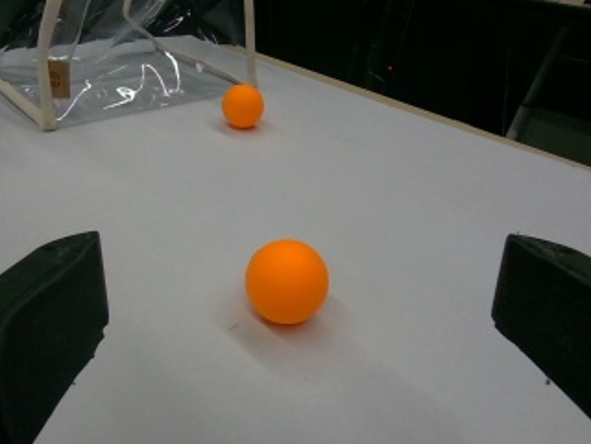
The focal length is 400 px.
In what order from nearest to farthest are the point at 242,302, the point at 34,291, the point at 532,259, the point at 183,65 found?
the point at 34,291 < the point at 532,259 < the point at 242,302 < the point at 183,65

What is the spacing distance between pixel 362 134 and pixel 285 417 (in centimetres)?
31.7

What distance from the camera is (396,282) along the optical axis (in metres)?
0.238

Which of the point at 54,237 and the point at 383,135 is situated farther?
the point at 383,135

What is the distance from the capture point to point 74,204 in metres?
0.253

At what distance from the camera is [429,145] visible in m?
0.418

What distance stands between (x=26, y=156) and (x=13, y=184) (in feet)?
0.139

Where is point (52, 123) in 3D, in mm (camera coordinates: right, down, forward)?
(-209, -85, 329)

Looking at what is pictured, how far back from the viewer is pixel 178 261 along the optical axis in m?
0.224

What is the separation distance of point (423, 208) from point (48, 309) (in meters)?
0.286

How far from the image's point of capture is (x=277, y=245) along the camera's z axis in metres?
0.189

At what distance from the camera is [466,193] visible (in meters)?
0.343

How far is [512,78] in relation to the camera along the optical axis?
58.11 inches

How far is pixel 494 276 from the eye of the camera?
0.841ft

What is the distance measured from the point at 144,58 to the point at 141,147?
0.895 ft

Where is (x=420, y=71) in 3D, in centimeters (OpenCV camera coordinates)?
(49.9, -60.8, 165.7)

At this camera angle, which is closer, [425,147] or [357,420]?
[357,420]
